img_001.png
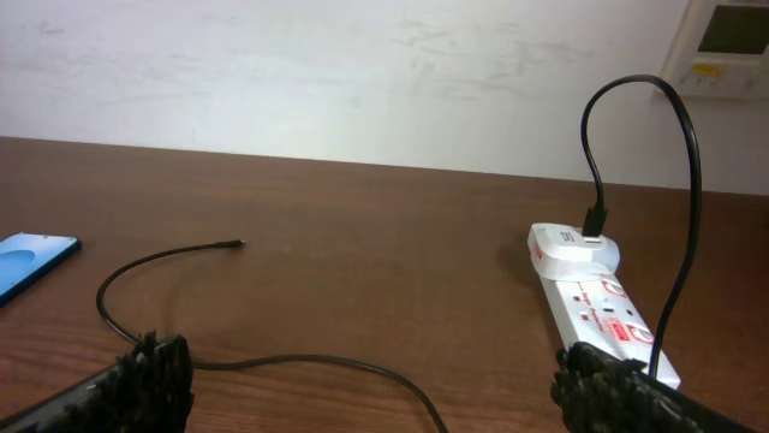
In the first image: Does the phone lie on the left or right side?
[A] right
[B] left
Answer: [B] left
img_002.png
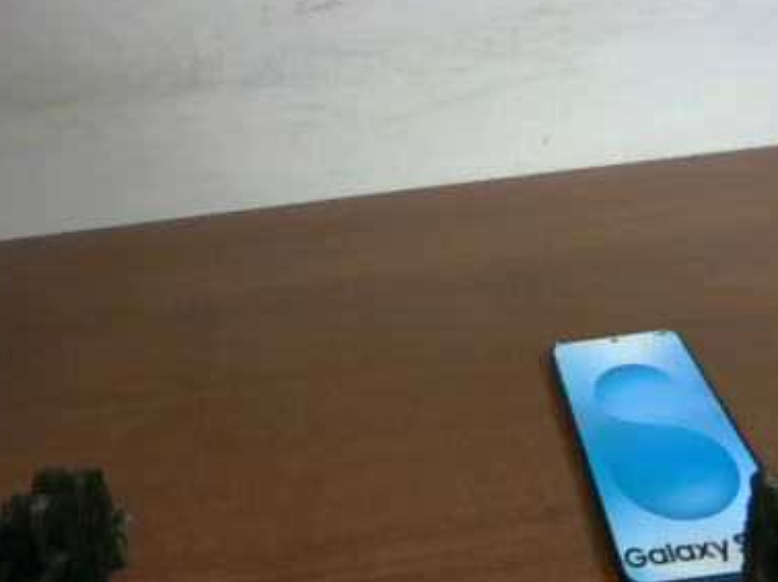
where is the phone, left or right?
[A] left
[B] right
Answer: [B] right
